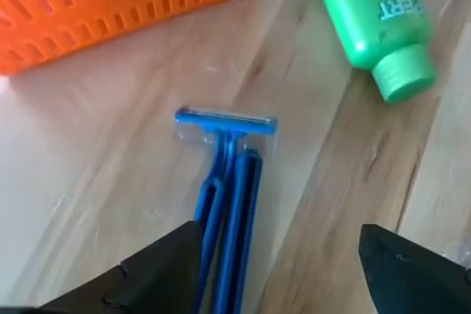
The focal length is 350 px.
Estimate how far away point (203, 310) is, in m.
0.13
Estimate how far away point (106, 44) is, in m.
0.15
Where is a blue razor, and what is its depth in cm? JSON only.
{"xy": [225, 197], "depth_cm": 13.6}
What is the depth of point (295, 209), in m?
0.14
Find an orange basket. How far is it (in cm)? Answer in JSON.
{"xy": [67, 27], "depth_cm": 13.2}
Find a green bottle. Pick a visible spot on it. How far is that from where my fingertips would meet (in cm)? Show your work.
Where the fingertips would meet: at (283, 244), depth ≈ 11.0 cm
Green bottle: at (382, 31), depth ≈ 14.1 cm
Forward = object depth - fingertip depth = 14.1 - 11.0 = 3.1 cm
Right of the fingertips ≈ 4.3 cm
Down from the fingertips ≈ -8.1 cm
Straight-line distance = sqrt(forward^2 + right^2 + down^2) = sqrt(3.1^2 + 4.3^2 + (-8.1)^2) = 9.7 cm
